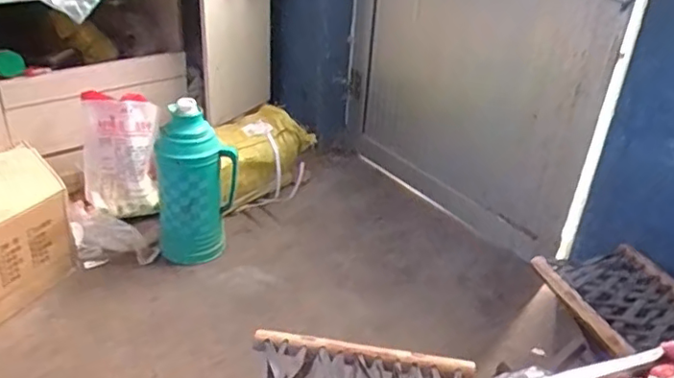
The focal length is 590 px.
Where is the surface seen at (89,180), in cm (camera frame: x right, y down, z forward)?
(-56.6, -1.9, 135.1)

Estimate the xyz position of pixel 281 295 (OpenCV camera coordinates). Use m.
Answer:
(-0.120, 0.231, 1.282)

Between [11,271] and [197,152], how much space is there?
0.410 m

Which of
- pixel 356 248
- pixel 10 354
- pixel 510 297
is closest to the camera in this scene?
pixel 10 354

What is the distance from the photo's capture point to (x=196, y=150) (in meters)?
1.199

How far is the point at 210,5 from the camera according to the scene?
1.541m

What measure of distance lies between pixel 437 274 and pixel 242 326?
0.456 metres

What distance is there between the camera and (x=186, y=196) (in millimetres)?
1232

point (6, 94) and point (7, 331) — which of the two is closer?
point (7, 331)

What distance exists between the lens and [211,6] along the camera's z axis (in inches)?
61.30

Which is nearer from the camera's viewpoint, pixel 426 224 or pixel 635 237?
pixel 635 237

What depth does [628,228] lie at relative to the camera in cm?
114.7

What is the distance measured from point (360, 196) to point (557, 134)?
21.82 inches

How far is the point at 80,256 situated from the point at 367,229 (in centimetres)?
68.3

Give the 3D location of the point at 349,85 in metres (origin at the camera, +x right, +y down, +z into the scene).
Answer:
(0.036, -0.311, 1.777)

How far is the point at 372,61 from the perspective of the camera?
1.763 m

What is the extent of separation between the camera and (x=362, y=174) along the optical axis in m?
1.692

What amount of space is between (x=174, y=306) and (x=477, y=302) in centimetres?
65.1

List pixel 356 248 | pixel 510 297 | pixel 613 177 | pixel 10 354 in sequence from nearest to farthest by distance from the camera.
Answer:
pixel 10 354, pixel 613 177, pixel 510 297, pixel 356 248

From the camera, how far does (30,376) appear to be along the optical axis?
3.407 ft

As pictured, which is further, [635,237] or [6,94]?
[6,94]

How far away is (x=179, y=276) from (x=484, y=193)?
789 millimetres

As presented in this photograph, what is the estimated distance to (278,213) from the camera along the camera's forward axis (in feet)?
5.027
